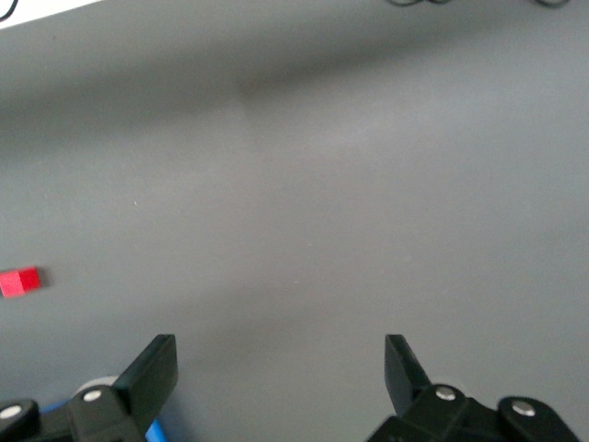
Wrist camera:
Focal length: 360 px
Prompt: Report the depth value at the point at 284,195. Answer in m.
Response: 0.588 m

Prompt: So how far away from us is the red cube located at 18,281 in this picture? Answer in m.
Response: 0.576 m

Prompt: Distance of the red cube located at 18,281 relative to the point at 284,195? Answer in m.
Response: 0.457 m

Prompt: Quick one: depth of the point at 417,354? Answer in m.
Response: 0.614 m

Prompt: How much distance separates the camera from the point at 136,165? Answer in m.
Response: 0.585 m

